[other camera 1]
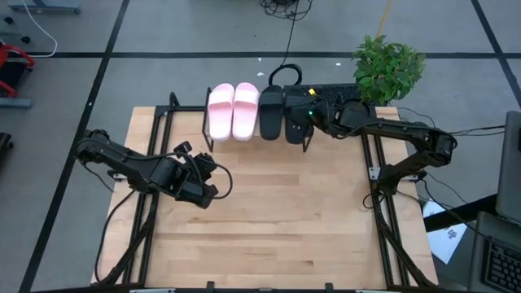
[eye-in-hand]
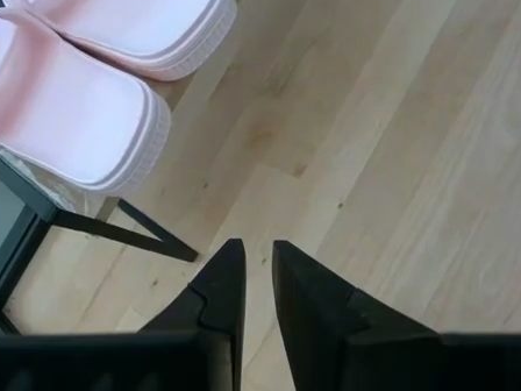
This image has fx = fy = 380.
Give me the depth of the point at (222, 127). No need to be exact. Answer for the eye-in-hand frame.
16 inches
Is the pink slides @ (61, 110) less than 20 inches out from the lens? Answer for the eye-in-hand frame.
yep
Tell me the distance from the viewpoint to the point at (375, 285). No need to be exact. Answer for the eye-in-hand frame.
12 inches
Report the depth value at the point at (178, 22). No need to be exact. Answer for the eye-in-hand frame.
9 inches
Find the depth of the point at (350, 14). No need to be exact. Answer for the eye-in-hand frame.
15 inches
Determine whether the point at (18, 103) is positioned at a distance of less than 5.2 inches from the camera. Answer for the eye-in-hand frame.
nope
